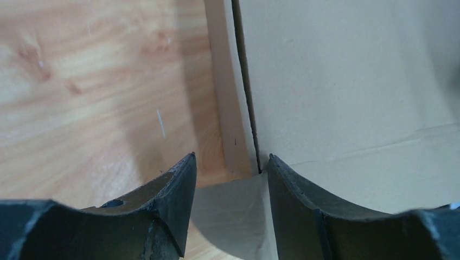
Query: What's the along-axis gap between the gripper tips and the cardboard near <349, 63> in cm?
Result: approximately 7.0 cm
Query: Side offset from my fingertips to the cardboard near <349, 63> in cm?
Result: right 8.7 cm
